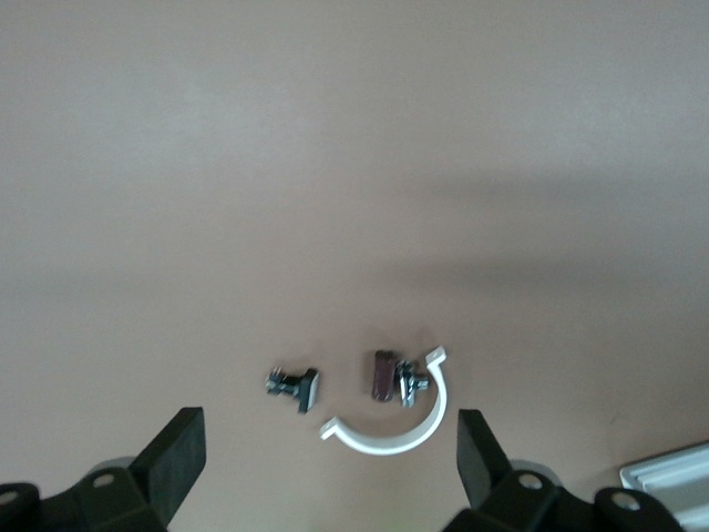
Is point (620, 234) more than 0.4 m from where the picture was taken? Yes.
